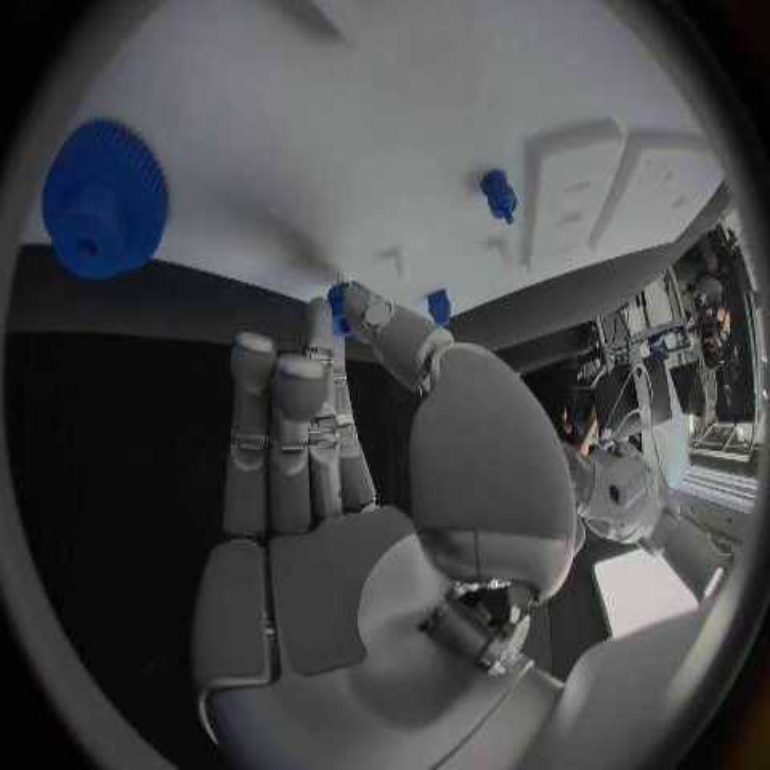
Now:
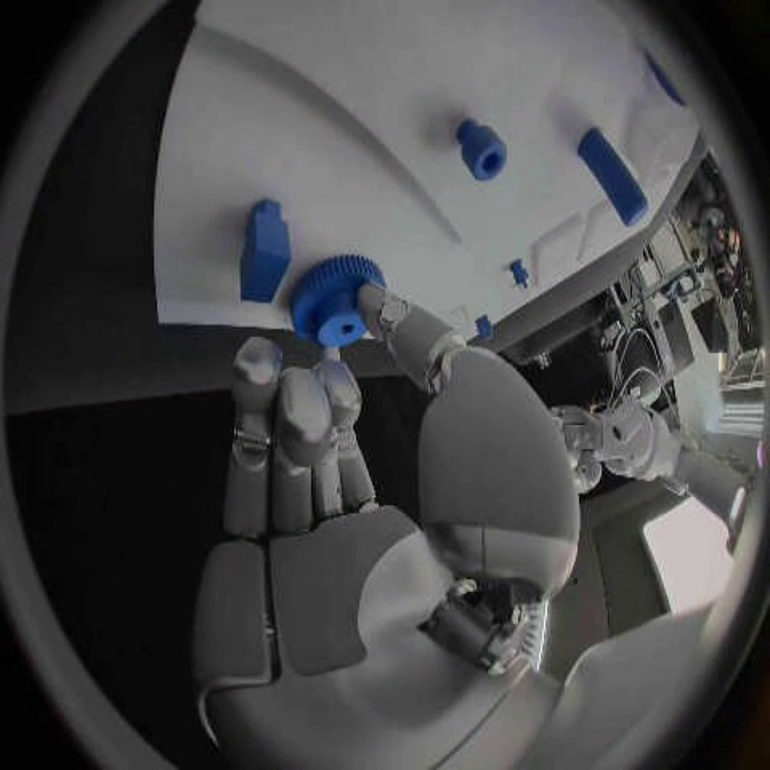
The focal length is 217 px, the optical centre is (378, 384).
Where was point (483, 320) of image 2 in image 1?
[439, 295]
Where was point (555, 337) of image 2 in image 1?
[531, 358]
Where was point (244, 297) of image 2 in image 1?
moved
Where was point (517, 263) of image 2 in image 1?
[496, 176]
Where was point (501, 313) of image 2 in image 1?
[469, 297]
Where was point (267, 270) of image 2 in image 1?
moved
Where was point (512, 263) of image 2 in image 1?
[487, 176]
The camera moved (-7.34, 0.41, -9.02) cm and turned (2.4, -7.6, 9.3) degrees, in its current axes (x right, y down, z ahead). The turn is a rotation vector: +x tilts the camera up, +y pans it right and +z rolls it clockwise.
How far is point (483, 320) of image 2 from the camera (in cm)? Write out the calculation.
Same point in image 1: (439, 295)
Lens distortion: too large to triangulate
Depth by eye ≈ 26.8 cm
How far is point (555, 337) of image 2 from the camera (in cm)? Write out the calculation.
Same point in image 1: (531, 358)
Lens distortion: too large to triangulate
Depth by eye ≈ 116.5 cm
